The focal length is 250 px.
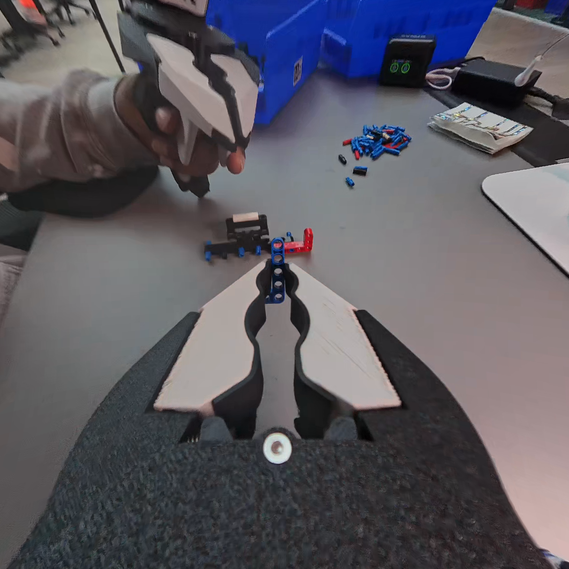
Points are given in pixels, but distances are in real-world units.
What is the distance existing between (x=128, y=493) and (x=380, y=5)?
62.1 cm

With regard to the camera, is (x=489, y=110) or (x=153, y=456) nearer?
(x=153, y=456)

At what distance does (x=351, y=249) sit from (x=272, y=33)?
28.0cm

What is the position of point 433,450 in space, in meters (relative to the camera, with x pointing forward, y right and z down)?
(0.055, 0.033, 0.037)

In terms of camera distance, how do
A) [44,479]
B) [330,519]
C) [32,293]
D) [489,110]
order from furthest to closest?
[489,110], [32,293], [44,479], [330,519]

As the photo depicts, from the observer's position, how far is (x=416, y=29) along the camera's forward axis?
0.447 metres

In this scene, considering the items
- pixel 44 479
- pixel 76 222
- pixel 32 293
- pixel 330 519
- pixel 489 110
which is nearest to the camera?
pixel 330 519

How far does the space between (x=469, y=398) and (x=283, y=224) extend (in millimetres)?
212

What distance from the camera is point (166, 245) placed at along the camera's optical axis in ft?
0.830

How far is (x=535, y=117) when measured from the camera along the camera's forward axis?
0.378 meters

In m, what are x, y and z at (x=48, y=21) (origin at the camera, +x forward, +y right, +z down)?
(3.430, -3.268, -3.631)

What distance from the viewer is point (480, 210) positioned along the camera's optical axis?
27.1 cm

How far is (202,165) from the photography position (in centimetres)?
23.0

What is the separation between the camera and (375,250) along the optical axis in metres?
0.243

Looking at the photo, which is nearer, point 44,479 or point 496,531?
point 496,531

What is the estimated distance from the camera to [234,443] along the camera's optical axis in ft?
0.169

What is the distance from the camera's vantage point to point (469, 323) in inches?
7.87

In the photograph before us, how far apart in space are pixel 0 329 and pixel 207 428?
0.861 feet

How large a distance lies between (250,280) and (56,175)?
310mm

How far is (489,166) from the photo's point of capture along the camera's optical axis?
0.313m

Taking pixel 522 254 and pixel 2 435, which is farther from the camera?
pixel 522 254

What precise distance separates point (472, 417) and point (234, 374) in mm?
176

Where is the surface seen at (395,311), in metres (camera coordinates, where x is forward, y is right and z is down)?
(0.207, 0.091, 0.022)
